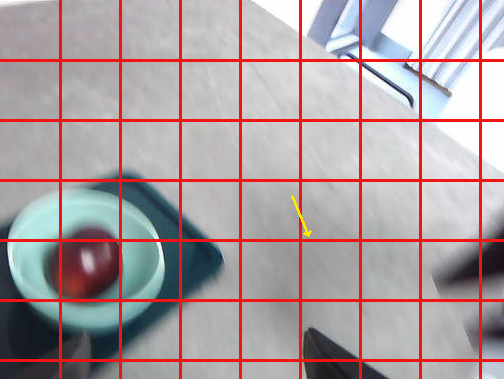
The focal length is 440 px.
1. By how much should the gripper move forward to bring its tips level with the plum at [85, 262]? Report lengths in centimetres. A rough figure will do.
22
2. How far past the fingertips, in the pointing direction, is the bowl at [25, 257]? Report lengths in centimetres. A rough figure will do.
23
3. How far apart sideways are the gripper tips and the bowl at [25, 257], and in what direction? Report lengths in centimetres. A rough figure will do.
left 14
